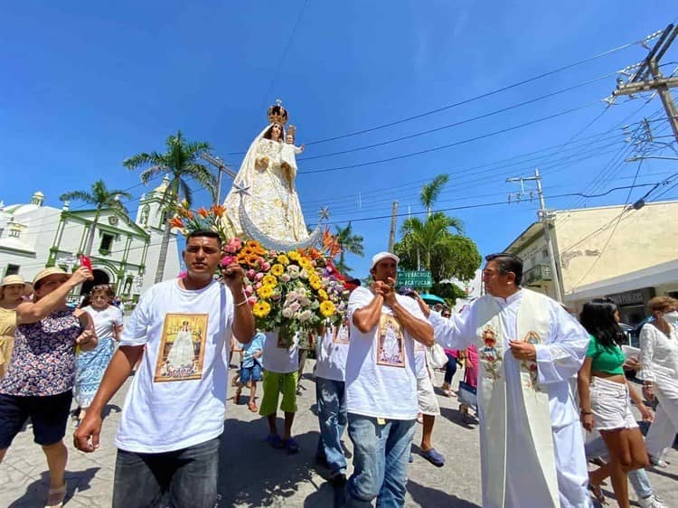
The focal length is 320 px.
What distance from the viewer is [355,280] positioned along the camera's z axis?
3.83 meters

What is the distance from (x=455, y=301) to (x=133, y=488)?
26.7 metres

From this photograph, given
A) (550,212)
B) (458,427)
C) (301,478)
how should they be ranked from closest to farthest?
(301,478), (458,427), (550,212)

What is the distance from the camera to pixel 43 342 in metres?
2.54

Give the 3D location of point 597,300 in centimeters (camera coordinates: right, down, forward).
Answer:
(257, 46, 316)

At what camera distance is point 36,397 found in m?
2.40

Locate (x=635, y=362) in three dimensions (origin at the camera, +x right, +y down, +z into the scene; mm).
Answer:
(3762, 1373, 4031)

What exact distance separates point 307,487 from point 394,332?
1.89 metres

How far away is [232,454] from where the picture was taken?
356 centimetres

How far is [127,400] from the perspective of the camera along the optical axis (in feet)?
5.67

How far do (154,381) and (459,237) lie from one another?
78.5 feet

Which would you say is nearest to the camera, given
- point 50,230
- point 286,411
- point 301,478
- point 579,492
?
point 579,492

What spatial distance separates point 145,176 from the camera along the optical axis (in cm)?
1659

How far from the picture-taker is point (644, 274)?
48.6 feet

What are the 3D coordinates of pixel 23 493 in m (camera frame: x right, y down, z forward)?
(-2.69, 2.03, 2.70)

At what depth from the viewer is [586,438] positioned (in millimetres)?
3242

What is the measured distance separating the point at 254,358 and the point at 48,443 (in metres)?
3.16

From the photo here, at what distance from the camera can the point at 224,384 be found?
1.94 m

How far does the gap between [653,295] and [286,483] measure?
1764 centimetres

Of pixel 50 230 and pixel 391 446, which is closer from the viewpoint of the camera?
pixel 391 446

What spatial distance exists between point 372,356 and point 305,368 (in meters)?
7.51

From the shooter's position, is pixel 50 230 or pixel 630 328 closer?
pixel 630 328

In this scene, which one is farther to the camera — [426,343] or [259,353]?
[259,353]
